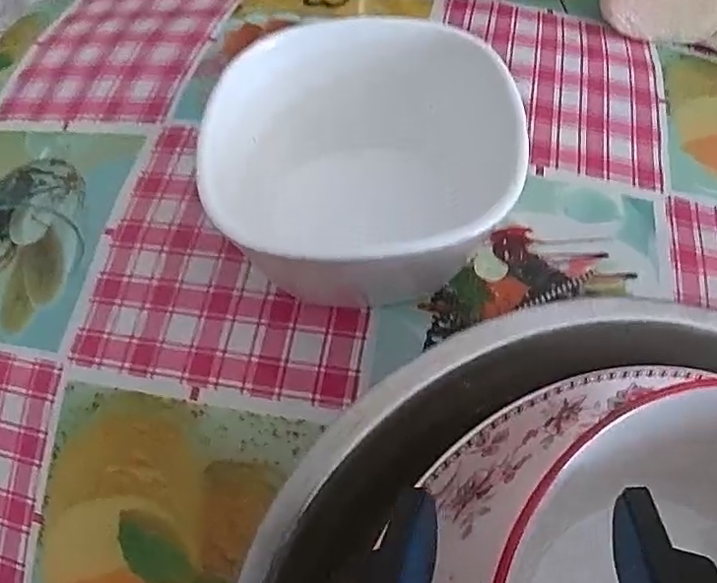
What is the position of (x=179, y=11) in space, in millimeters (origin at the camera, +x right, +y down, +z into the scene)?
(-117, -167, 330)

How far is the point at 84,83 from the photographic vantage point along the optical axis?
305 millimetres

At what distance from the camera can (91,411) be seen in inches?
8.66

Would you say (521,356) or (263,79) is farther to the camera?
(263,79)

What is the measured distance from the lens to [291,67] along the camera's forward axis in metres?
0.225

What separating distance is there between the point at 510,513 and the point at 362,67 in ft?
0.571

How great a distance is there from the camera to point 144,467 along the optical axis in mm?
209

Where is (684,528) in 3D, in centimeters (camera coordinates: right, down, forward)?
(8.3, 6.2, 13.3)

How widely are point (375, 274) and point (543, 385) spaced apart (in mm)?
63

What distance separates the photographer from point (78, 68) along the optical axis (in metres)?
0.311

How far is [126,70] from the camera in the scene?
1.002 feet

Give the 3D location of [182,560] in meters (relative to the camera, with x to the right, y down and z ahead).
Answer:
(-0.067, 0.091, 0.193)

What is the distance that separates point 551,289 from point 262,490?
5.33 inches

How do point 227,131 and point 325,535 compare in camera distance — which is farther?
point 227,131

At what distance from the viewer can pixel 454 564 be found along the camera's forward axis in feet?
0.495

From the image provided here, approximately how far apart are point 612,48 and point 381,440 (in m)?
0.268

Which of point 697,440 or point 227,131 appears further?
point 227,131

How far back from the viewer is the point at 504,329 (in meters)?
0.157

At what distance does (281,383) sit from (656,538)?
158 mm

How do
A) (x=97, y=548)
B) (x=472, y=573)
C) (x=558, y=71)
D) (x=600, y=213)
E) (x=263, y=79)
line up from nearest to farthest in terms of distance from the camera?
1. (x=472, y=573)
2. (x=97, y=548)
3. (x=263, y=79)
4. (x=600, y=213)
5. (x=558, y=71)

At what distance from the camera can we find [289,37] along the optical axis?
8.63 inches

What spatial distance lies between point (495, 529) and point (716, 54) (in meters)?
0.316

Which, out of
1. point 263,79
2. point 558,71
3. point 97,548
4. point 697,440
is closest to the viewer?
point 697,440
